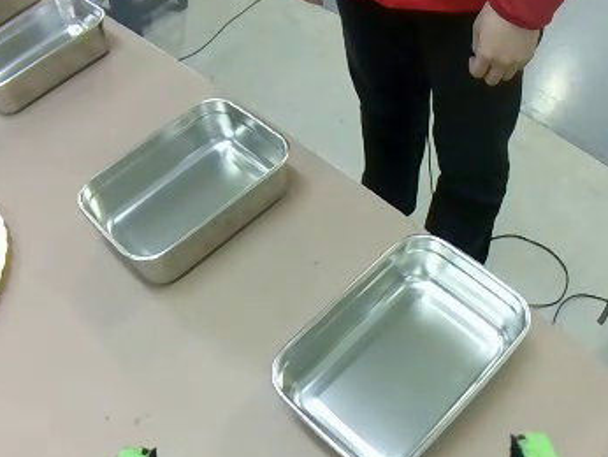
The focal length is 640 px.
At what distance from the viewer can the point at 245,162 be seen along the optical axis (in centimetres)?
64.1

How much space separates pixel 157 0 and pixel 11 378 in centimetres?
208.3

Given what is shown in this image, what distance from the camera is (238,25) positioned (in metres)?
2.336

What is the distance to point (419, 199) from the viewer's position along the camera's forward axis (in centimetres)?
175.2

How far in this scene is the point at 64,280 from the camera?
58.5 centimetres

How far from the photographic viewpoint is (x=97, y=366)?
52.6 cm

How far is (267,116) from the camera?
6.582ft

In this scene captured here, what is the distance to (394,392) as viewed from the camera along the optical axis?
1.616 feet

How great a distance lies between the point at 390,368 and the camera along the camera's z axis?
1.657ft

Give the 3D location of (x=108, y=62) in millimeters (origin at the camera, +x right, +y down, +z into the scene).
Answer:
(-255, -221, 790)

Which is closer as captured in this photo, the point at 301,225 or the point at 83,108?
the point at 301,225

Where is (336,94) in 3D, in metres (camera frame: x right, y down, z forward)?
(0.106, -0.441, 2.049)

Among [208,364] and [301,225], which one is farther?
[301,225]

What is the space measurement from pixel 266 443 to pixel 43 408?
0.657ft

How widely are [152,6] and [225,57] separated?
0.408 metres

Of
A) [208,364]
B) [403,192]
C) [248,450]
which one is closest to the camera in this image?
[248,450]

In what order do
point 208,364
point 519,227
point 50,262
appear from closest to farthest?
point 208,364
point 50,262
point 519,227

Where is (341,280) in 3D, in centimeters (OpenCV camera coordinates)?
(3.3, 4.6, 56.1)

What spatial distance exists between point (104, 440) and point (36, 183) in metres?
0.320

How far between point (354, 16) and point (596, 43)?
1.514 meters

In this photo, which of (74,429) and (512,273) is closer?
(74,429)

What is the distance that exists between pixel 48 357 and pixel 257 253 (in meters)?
0.215

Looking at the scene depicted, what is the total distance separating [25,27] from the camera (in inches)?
31.48
